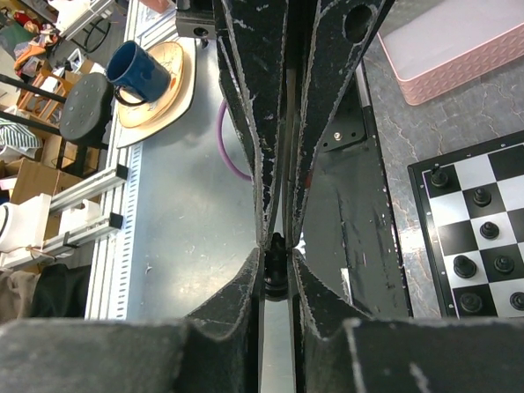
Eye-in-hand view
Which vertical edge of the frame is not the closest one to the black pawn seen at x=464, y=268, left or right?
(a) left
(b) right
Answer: a
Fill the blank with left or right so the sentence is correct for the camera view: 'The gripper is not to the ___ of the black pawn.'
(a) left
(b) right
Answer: b
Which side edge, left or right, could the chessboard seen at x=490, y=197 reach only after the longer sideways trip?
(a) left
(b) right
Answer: a
